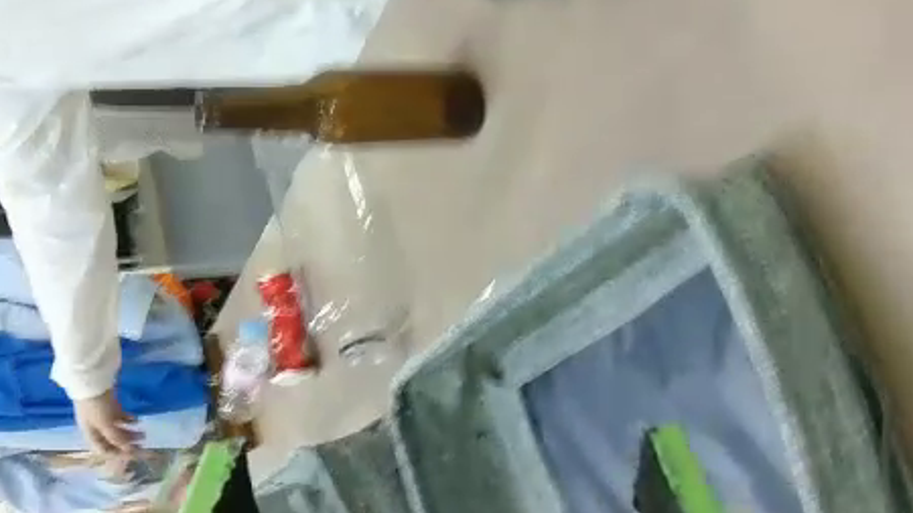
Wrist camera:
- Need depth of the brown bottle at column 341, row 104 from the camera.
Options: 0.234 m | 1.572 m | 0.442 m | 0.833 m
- 0.442 m
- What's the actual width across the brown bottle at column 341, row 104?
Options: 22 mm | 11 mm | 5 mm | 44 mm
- 44 mm
